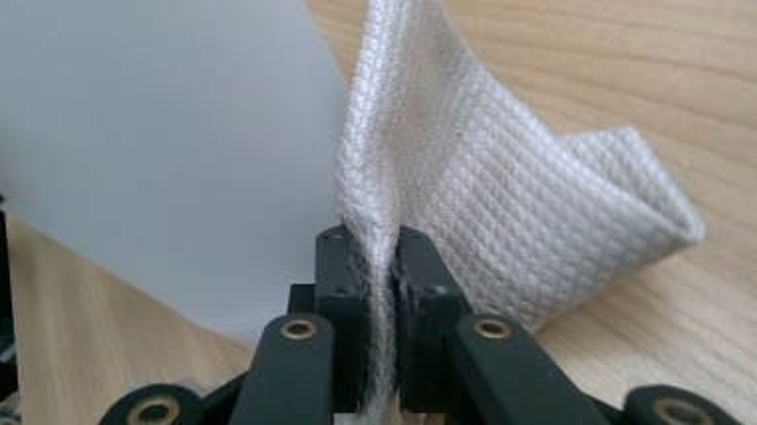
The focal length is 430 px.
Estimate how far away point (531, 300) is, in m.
0.091
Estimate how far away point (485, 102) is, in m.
0.105
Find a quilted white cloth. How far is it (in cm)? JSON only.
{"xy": [513, 199], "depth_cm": 9.5}
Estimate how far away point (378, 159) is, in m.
0.092
